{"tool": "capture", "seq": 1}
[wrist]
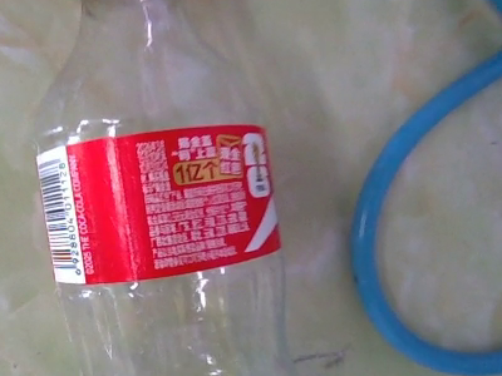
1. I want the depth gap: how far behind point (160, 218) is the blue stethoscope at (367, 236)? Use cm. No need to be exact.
7
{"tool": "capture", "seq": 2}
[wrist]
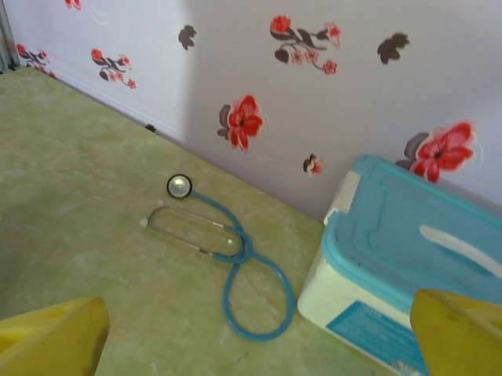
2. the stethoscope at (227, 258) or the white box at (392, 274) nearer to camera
white box
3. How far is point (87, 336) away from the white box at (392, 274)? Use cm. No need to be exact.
31
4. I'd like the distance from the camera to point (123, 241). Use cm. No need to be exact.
47
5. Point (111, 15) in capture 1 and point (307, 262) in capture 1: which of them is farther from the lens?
point (307, 262) in capture 1
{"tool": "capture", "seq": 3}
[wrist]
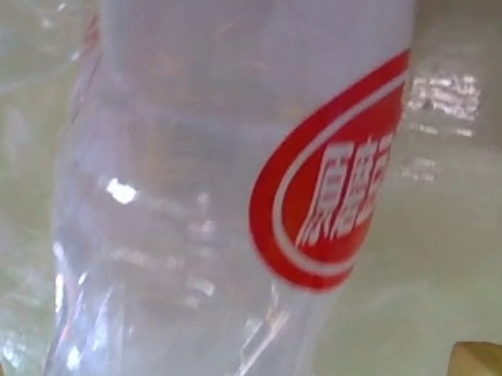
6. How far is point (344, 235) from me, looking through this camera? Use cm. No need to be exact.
9
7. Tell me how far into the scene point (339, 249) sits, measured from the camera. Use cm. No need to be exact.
9
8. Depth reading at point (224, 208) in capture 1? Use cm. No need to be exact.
11
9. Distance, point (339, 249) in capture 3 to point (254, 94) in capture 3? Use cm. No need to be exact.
3
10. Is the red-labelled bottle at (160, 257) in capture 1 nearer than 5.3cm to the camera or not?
Nope.
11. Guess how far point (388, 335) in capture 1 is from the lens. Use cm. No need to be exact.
18
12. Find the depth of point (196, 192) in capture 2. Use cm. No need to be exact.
57
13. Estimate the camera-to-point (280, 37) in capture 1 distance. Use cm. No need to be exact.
17
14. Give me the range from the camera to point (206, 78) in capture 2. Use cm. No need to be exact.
56
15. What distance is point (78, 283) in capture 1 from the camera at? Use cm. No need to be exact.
11
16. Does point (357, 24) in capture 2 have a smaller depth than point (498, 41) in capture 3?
Nope.
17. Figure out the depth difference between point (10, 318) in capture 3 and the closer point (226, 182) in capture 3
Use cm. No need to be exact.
13
